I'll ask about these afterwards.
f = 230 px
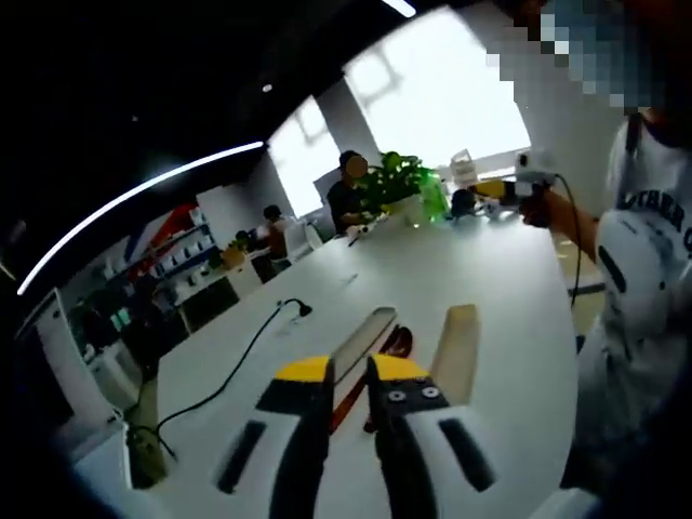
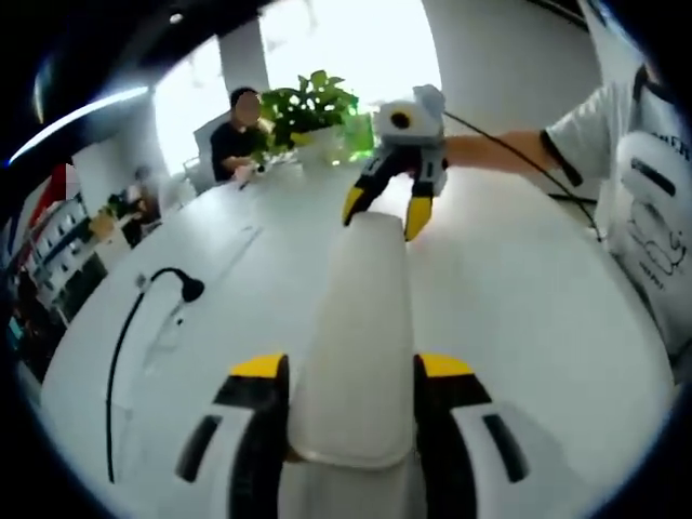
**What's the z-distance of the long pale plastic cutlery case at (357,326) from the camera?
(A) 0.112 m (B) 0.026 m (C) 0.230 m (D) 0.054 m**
A

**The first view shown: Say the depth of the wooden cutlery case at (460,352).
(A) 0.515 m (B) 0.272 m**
B

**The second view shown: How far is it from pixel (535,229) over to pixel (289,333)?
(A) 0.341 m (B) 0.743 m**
A

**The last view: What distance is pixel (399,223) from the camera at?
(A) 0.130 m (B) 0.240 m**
B

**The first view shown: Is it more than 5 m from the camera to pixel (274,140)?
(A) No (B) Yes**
A

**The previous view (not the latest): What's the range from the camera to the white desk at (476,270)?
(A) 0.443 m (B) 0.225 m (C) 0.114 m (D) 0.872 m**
A

